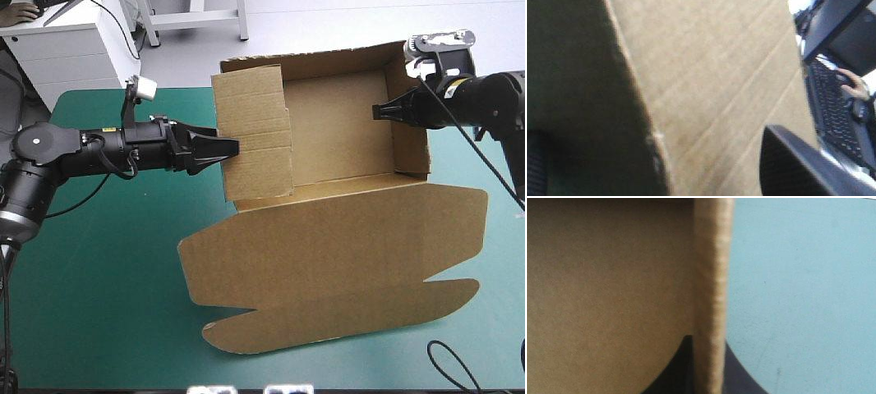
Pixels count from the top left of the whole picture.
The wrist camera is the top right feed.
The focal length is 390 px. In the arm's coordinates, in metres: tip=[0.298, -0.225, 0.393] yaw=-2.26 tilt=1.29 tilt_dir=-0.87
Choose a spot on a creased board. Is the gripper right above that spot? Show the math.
Creased board: pixel (700, 41)
Where the gripper would land: (654, 155)
Offset right in the picture ≈ -0.001 m
Offset up in the picture ≈ 0.024 m
Picture right, in the arm's axes = (cos(yaw), sin(yaw)) = (cos(-2.26), sin(-2.26)) = (-0.636, -0.772)
Picture up, in the arm's axes = (-sin(yaw), cos(yaw)) = (0.772, -0.636)
Move = offset right × picture right + offset up × picture up = -0.001 × (-0.636, -0.772) + 0.024 × (0.772, -0.636) = (0.019, -0.014) m
Target = tip + move = (0.298, -0.225) + (0.019, -0.014) = (0.317, -0.239) m
Distance to move = √(0.019² + (-0.014)²) = 0.024 m
Lined up (within 0.02 m)? 0.024 ≥ 0.02, so no
